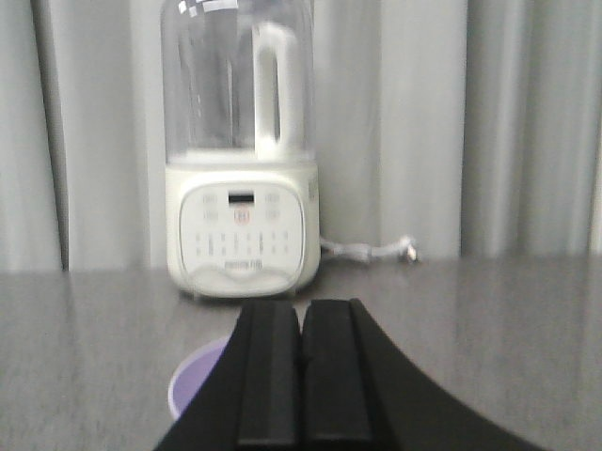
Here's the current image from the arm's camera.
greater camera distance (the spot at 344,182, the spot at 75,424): the spot at 344,182
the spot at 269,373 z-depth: 3.3 inches
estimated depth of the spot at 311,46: 23.9 inches
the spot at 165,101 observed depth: 24.3 inches
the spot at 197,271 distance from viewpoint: 21.8 inches
